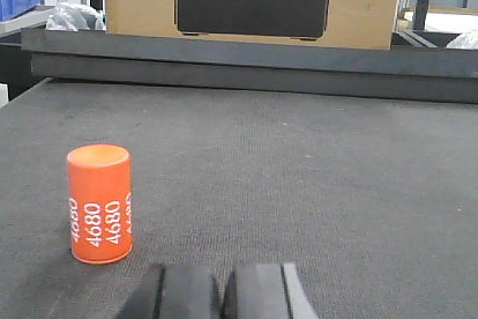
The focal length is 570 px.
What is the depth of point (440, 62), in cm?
90.6
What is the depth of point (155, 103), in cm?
85.8
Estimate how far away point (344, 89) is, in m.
0.918
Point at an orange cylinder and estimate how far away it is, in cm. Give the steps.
Position in the image: (101, 219)
Edge pixels: (98, 144), (101, 262)
Size in the image = sqrt((101 - 98)^2 + (262 - 144)^2) = 118 px
Actual size ≈ 8.9 cm
Depth = focal length * actual size / size in the image = 570 * 8.9 / 118 = 43.0 cm
